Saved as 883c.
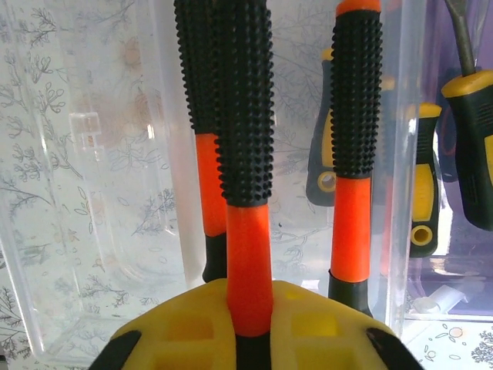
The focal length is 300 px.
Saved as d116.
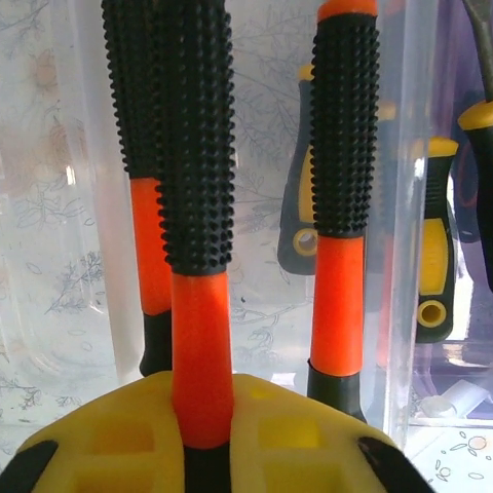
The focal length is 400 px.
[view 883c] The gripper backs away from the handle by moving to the left.
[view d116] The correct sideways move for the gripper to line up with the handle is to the right.
